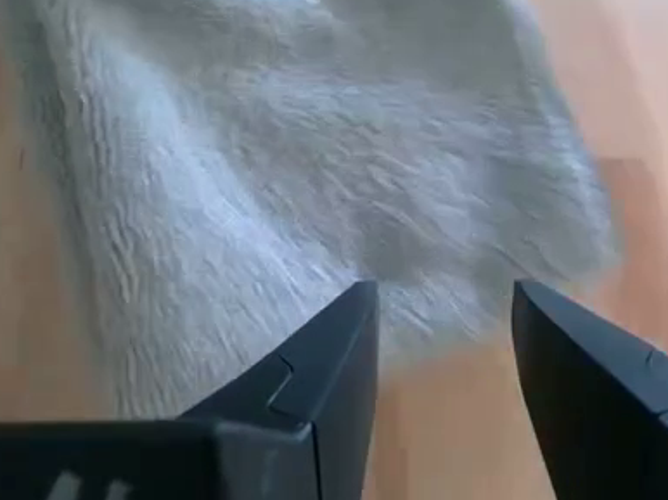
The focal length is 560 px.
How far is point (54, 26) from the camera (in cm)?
17.3
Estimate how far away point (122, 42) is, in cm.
17.8
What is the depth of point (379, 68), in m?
0.20
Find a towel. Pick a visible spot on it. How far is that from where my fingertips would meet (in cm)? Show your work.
Where the fingertips would meet: at (451, 303), depth ≈ 10.9 cm
Towel: at (303, 134), depth ≈ 18.4 cm
Forward = object depth - fingertip depth = 18.4 - 10.9 = 7.5 cm
Right of the fingertips ≈ -4.1 cm
Down from the fingertips ≈ -4.3 cm
Distance = √(forward² + right² + down²) = √(7.5² + (-4.1)² + (-4.3)²) = 9.6 cm
